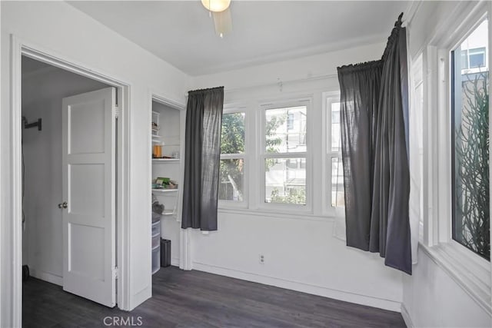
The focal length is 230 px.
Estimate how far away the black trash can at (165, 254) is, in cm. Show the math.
Opposite edges: (165, 238), (165, 267)
Real size ~ 39.0 cm
Size in pixels = 267 - 238 = 29 px
Distance = focal length * real size / size in pixels = 230 * 39.0 / 29 = 309.3 cm
